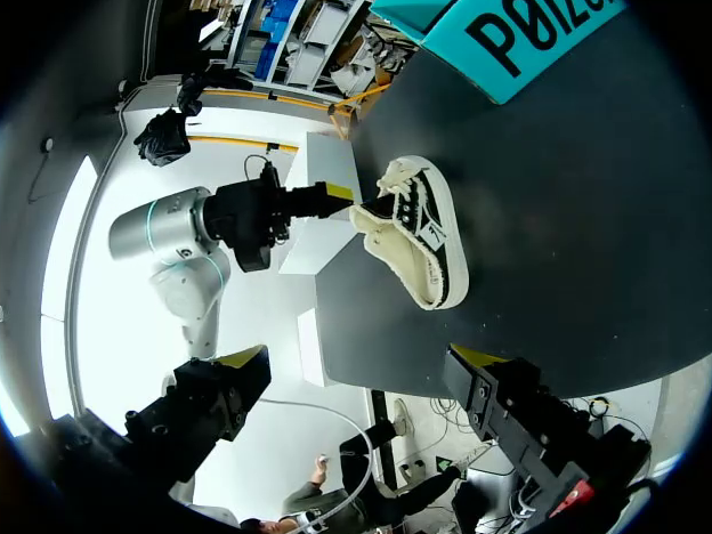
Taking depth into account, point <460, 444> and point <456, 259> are 138.4 cm apart.
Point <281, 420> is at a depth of 139.3 cm.
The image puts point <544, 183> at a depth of 19.9 cm.
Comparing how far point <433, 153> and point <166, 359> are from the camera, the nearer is point <433, 153>.
